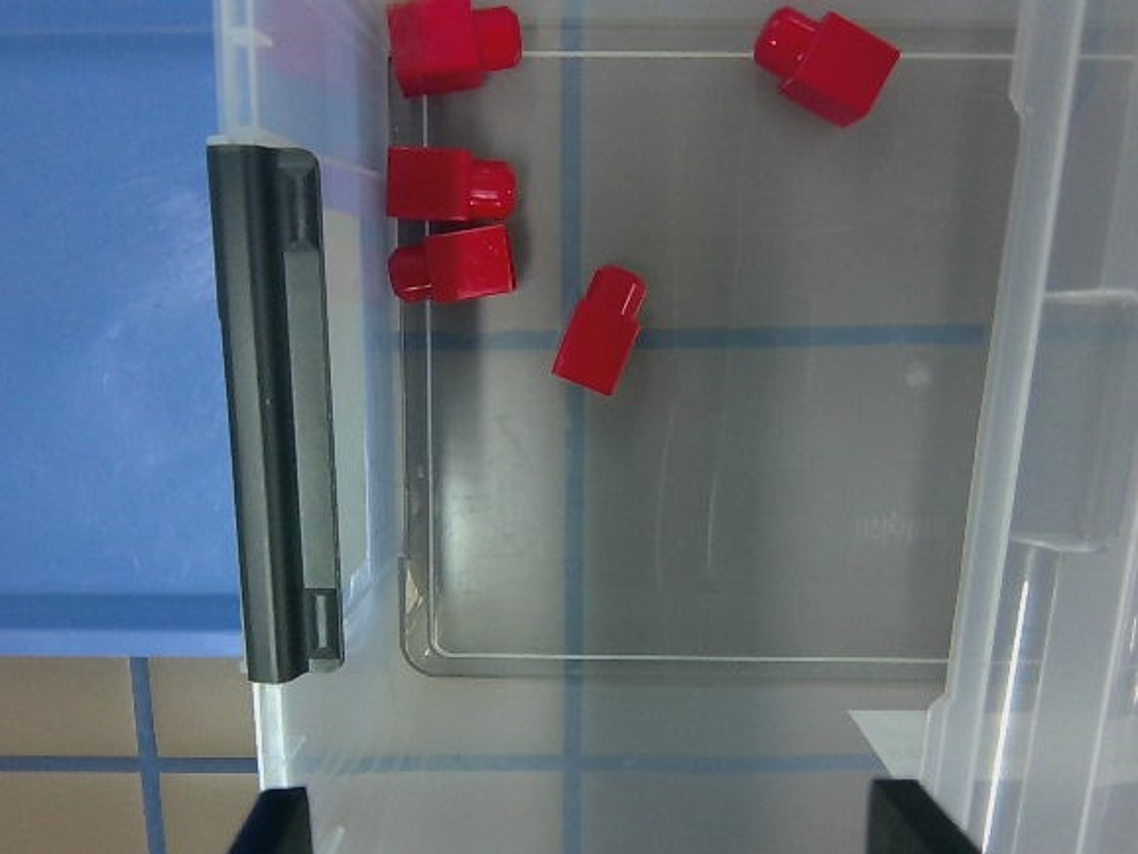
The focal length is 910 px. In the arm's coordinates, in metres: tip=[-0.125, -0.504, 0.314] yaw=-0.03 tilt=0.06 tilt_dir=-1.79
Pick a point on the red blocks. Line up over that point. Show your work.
Red blocks: pixel (603, 331)
Spot straight below the gripper: (548, 482)
Error right in the image ≈ 0.026 m
Error up in the image ≈ 0.077 m
Image right, in the arm's axes = (cos(yaw), sin(yaw)) = (cos(-0.03), sin(-0.03)) = (1.000, -0.030)
Image up, in the arm's axes = (-sin(yaw), cos(yaw)) = (0.030, 1.000)
Move = error right × image right + error up × image up = 0.026 × (1.000, -0.030) + 0.077 × (0.030, 1.000) = (0.028, 0.076) m
Target = tip + move = (-0.125, -0.504) + (0.028, 0.076) = (-0.097, -0.428) m
Length of the move = √(0.028² + 0.076²) = 0.081 m
Lined up before moving (within 0.02 m)? 0.081 ≥ 0.02, so no
